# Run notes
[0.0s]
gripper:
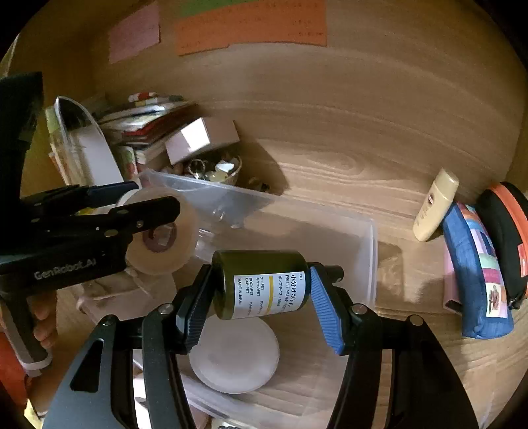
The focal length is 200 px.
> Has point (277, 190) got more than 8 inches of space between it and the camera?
Yes
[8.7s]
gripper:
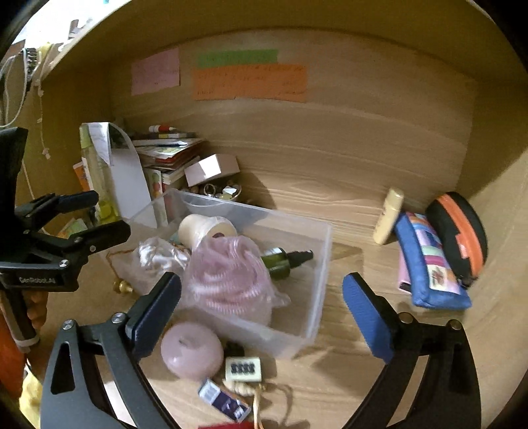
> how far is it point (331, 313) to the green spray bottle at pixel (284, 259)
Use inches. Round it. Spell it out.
Four inches
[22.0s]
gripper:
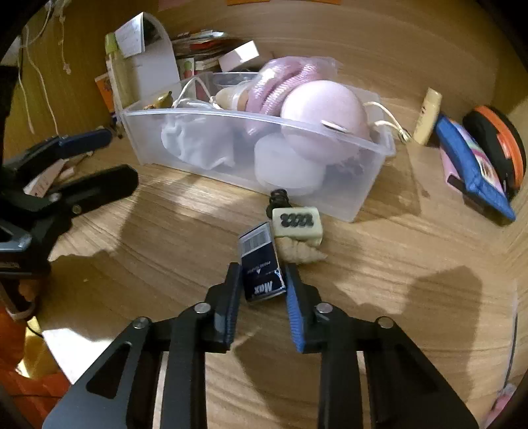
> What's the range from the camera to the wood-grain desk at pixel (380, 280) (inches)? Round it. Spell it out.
Five inches
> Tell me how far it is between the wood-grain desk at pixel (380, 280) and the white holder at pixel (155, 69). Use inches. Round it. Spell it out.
Seventeen inches
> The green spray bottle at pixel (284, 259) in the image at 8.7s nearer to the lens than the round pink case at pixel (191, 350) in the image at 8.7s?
No
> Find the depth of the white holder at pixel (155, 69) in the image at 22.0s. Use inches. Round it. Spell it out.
Ten inches
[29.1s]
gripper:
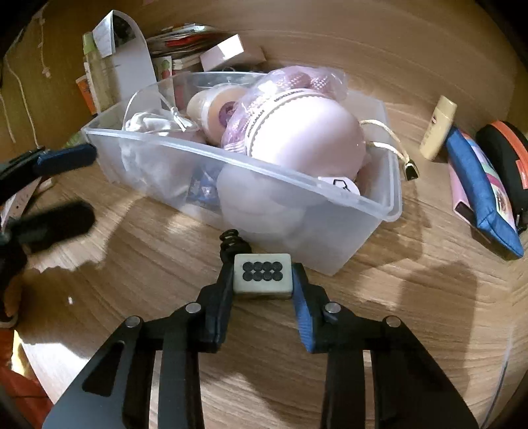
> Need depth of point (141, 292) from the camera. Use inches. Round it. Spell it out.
Five inches
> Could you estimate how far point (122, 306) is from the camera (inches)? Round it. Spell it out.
Four inches
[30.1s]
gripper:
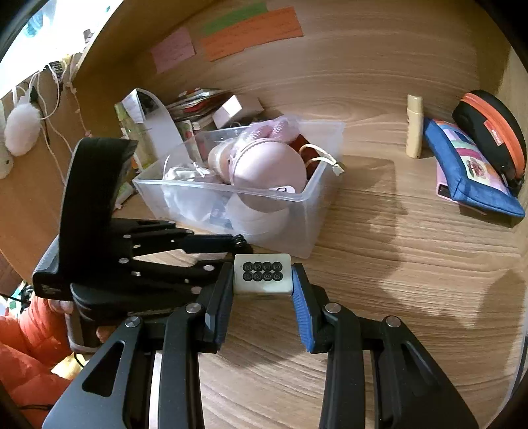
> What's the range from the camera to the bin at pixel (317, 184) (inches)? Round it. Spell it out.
Five inches
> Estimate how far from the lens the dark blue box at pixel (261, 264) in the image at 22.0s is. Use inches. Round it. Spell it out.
Five inches
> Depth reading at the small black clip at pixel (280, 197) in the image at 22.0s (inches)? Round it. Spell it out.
Six inches
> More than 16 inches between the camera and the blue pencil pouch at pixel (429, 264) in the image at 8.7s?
No
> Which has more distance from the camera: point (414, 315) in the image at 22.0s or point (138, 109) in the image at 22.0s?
Point (138, 109) in the image at 22.0s
